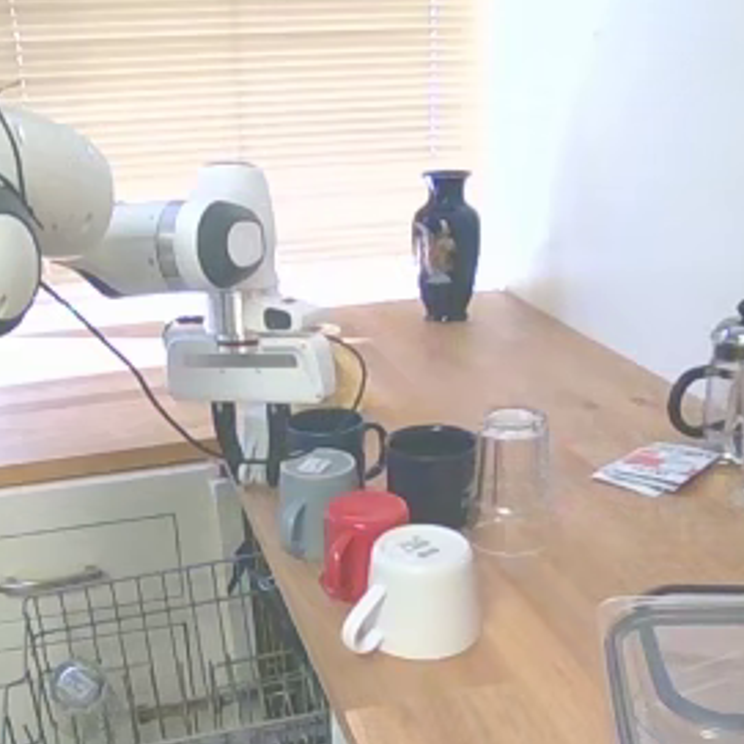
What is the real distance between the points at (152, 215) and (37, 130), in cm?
27.0
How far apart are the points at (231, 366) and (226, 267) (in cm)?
16.0
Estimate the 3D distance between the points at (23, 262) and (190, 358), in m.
0.510
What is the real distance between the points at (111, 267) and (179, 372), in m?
0.176
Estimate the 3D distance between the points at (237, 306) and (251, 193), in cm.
11.6
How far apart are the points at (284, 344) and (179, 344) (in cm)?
13.5
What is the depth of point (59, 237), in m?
0.843
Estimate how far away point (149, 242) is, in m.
1.057
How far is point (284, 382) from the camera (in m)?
1.164
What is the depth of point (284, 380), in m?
1.163
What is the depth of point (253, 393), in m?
1.185
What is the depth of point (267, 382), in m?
1.173
